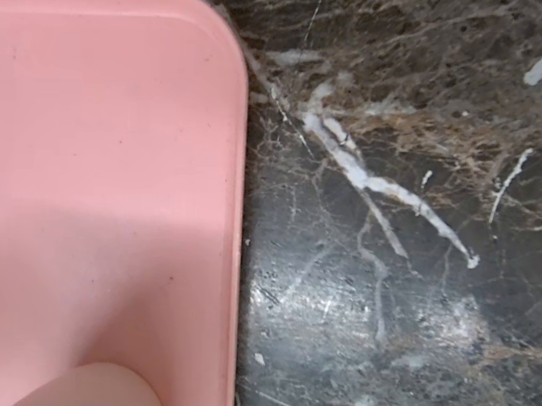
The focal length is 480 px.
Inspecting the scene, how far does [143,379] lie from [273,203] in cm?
10.0

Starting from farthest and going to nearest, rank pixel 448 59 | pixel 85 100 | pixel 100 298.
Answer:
pixel 100 298 > pixel 85 100 > pixel 448 59

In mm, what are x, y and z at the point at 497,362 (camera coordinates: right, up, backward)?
(84, -56, -198)

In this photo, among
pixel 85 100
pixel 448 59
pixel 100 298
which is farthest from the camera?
pixel 100 298

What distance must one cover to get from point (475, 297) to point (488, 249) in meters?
0.018

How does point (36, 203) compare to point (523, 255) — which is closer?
point (523, 255)

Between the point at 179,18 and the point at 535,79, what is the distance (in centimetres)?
12.7

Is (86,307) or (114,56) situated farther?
(86,307)

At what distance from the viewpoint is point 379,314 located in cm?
20.1

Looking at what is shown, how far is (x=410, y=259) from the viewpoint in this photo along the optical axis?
19.3 cm

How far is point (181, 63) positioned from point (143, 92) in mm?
20

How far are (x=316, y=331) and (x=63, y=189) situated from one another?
12.3 centimetres

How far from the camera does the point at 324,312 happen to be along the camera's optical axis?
8.03 inches

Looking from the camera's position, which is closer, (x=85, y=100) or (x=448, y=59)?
(x=448, y=59)

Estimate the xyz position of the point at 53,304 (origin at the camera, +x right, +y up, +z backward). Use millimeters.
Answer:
(-104, -45, -222)

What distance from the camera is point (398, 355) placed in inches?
8.03

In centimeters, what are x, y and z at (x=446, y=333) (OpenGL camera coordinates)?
(6.6, -4.6, -19.9)

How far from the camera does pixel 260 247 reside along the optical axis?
20.2 centimetres

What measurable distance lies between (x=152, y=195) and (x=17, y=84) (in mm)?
76

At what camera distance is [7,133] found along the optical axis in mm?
204

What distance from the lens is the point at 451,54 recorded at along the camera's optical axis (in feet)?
0.566

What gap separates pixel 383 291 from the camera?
198 millimetres

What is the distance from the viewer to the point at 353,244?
0.195 meters
